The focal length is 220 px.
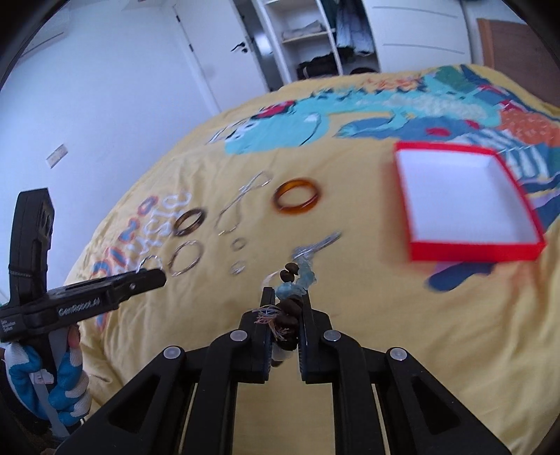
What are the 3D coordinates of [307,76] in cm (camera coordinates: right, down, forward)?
(17.2, -126.0, 132.0)

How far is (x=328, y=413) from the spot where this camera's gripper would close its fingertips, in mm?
120

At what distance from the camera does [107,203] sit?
1.20m

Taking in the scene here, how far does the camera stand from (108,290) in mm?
107

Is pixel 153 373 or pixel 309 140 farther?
pixel 309 140

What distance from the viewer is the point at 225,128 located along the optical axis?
0.79 m

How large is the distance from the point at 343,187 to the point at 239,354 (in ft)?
0.98

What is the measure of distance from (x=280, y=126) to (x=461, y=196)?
1.720 feet

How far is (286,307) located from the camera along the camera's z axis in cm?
10.1

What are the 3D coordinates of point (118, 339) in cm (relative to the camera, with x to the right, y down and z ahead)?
(-27.3, 16.5, 24.6)

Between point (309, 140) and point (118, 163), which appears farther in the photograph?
point (118, 163)

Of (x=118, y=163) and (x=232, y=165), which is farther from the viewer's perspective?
(x=118, y=163)

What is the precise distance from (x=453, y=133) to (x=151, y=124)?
6.869ft

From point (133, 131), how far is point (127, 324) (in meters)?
1.79

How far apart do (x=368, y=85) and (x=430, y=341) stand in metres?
0.97

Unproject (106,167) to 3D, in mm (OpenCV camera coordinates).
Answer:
(-1348, -539, 1154)

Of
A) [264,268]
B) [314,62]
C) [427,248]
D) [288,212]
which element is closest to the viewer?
[427,248]

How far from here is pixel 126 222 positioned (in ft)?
1.73

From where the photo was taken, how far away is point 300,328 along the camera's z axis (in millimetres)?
88

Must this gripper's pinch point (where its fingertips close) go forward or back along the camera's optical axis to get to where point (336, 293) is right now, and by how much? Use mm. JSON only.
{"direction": "forward", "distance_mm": 87}

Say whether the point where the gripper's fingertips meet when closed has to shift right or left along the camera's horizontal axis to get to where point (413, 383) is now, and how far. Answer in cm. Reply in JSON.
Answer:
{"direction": "right", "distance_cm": 4.2}

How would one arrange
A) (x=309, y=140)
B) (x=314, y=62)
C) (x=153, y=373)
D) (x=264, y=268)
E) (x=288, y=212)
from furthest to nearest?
(x=314, y=62) > (x=309, y=140) > (x=288, y=212) > (x=264, y=268) > (x=153, y=373)

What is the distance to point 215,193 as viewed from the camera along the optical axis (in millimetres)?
438

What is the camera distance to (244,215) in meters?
0.35

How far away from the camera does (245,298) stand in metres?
0.25

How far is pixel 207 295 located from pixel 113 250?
0.37 m

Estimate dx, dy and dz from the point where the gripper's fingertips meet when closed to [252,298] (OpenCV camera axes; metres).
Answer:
(-0.039, 0.034, 0.116)
